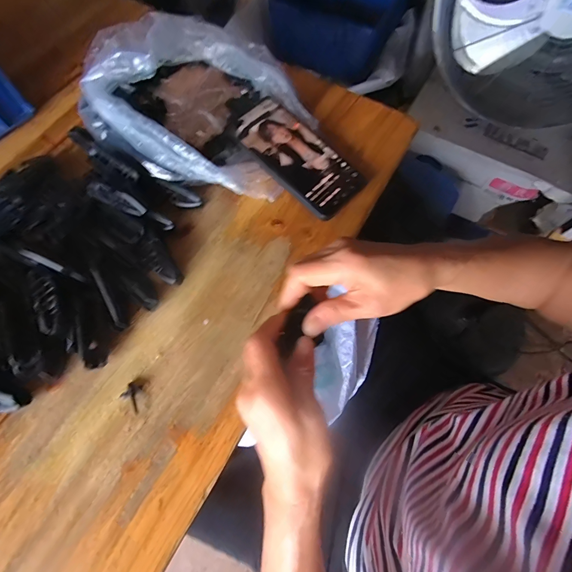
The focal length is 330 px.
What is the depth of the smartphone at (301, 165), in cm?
38.4
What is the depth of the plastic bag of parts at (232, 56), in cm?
38.6
